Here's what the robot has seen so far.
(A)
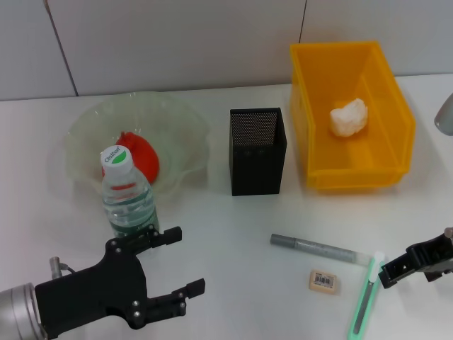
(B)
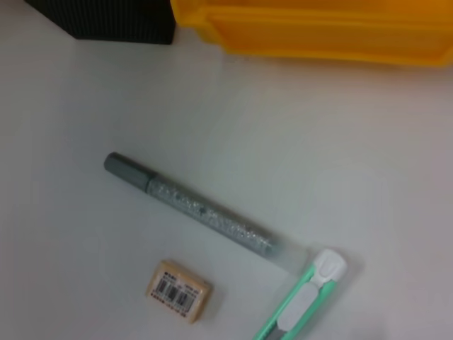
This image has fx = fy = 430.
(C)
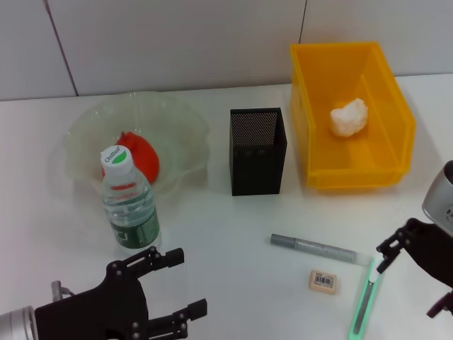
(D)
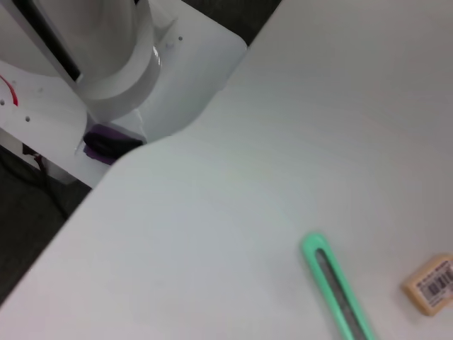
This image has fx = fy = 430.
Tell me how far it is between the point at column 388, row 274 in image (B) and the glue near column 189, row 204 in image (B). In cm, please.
10.9 centimeters.
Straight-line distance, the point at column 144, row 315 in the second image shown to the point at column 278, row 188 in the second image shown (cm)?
10.7 centimeters.
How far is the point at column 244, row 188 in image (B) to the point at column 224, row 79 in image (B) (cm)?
6.7 centimeters.
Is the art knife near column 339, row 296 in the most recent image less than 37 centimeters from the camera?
Yep.
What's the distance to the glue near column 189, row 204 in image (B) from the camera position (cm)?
23.7 centimeters.
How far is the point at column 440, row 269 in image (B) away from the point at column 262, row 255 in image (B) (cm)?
8.7 centimeters.
